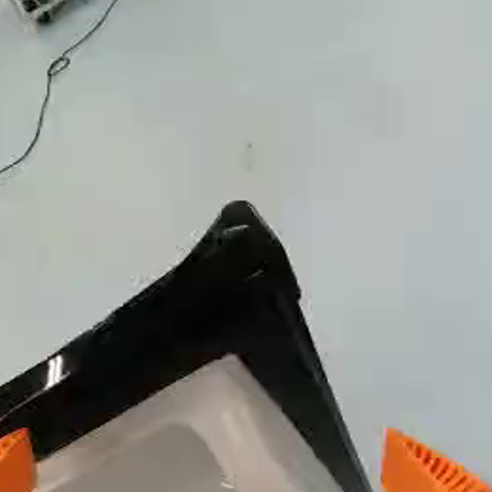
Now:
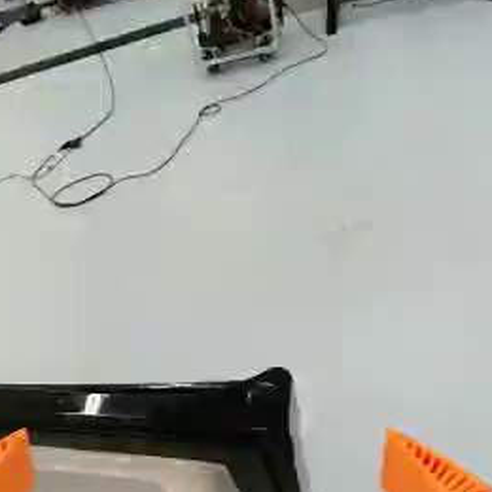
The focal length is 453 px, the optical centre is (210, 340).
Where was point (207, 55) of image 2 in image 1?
[30, 6]
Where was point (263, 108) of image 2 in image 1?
[114, 45]
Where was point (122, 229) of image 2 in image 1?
[16, 231]
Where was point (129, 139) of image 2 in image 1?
out of view
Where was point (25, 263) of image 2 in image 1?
out of view
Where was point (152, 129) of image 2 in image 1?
[3, 109]
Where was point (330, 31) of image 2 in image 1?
out of view
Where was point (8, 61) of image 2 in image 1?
out of view
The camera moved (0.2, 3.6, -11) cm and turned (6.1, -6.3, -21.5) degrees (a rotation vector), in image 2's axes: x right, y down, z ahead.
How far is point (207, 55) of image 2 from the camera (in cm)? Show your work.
Match in image 1: (30, 6)
Lens distortion: too large to triangulate
Estimated depth ≈ 280.6 cm
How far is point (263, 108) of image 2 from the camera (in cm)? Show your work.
Match in image 1: (114, 45)
Lens distortion: small
Without the rotation = (114, 45) rotated by (-6.1, 6.3, 21.5) degrees = (266, 105)
Shift in x = 266 − 263 = 3 px, too small to triangulate
Estimated depth ≈ 233.5 cm
